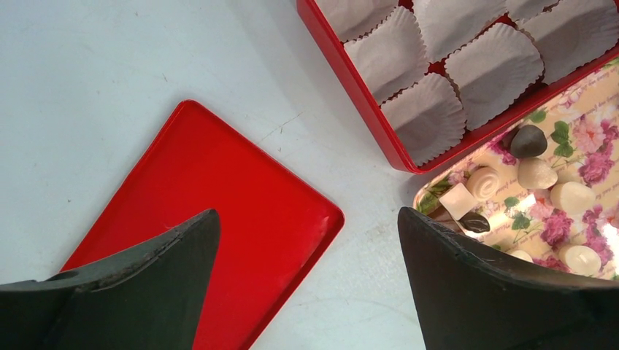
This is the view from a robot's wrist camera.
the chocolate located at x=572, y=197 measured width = 4 centimetres.
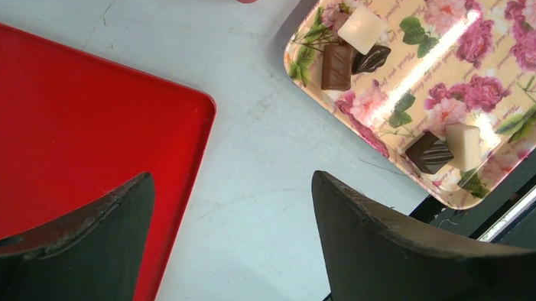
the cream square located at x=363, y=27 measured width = 3 centimetres.
